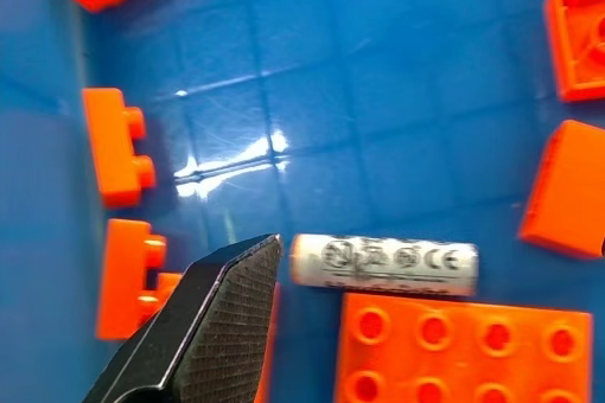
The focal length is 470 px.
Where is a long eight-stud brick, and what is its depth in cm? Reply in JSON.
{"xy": [464, 366], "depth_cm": 11.1}
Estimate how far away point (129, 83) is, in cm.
15.0
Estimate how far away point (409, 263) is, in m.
0.12
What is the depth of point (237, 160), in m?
0.14
